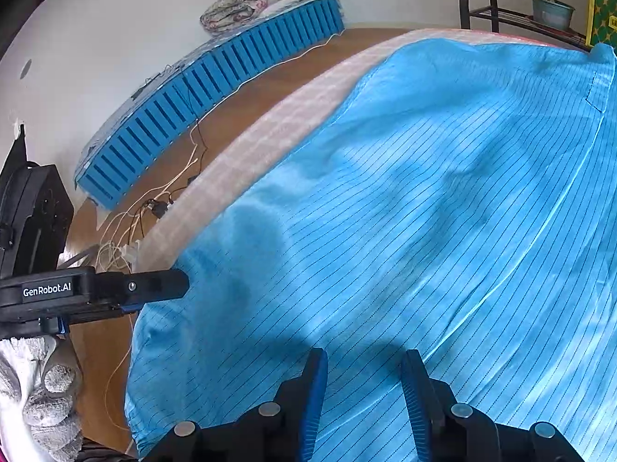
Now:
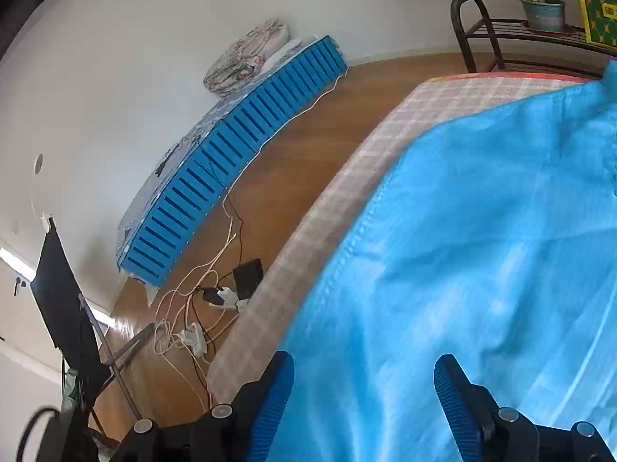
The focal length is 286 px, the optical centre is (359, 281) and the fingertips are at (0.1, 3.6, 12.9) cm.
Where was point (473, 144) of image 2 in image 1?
[457, 56]
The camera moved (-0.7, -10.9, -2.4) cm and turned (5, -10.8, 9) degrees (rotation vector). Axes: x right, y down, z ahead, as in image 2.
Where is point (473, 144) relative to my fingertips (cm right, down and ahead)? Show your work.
Same point in image 1: (457, 56)
Lens distortion: too large to triangulate
Depth by eye ≈ 25.6 cm
Right of the camera ≈ 11.9 cm
Down from the camera ≈ -14.3 cm
From the fingertips = (right, down, depth) − fingertips = (11.9, -14.3, 25.6) − (0.1, 3.6, 12.9) = (11.8, -17.9, 12.7) cm
If I closed now, would that point be between the fingertips? no
